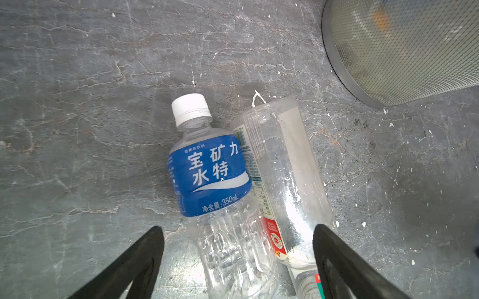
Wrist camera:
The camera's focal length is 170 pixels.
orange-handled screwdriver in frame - no
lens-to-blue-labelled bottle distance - 118 millimetres
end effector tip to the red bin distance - no red bin visible
